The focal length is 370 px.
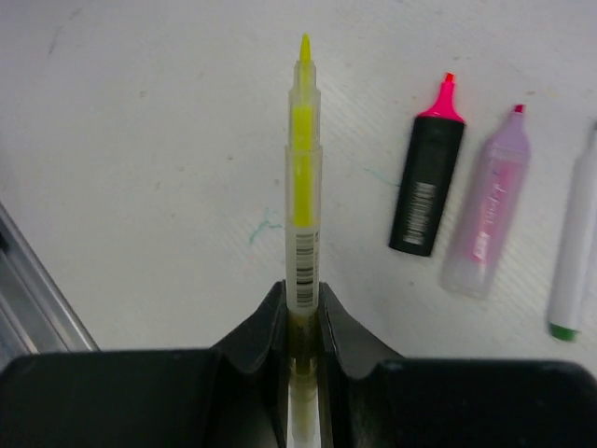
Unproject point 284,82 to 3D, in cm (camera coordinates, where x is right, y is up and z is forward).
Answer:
(-1.4, 9.2, 23.0)

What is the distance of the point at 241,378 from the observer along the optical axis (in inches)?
1.63

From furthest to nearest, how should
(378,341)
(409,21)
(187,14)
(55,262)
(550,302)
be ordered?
(55,262) > (187,14) > (409,21) > (550,302) > (378,341)

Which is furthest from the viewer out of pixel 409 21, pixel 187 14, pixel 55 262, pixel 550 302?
pixel 55 262

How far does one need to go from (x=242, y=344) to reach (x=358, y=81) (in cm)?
18.3

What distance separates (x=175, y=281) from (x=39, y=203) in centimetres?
13.4

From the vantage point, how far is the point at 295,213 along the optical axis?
9.7cm

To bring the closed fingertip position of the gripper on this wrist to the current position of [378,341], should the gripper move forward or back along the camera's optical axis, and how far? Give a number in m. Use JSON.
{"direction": "back", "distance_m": 0.063}

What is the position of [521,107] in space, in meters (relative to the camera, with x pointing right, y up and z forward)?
(0.111, 0.063, 0.187)

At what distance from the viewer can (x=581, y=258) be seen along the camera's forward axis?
18.3 cm

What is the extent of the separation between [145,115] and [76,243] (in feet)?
0.351

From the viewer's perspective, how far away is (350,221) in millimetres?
215

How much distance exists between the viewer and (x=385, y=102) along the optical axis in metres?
0.213

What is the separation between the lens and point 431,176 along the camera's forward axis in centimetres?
19.1

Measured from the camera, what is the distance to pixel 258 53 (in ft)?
0.772

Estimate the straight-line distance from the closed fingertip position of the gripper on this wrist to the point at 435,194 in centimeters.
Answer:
8.8

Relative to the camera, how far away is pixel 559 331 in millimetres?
184

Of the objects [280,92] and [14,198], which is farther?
[14,198]

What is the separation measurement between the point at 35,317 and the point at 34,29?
225 mm

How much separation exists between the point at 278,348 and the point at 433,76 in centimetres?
18.5

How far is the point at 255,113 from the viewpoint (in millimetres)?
234

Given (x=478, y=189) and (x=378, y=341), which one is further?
(x=478, y=189)

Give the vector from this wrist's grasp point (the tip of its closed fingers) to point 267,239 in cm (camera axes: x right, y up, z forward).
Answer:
(-2.3, 1.2, 7.9)

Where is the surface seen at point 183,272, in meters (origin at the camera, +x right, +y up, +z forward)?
(-0.081, -0.028, 0.243)

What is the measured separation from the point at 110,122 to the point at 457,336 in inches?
10.62

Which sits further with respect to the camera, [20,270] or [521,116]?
[20,270]

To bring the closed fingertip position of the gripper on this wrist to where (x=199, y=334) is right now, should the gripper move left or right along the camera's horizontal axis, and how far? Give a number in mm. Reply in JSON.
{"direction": "left", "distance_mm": 68}
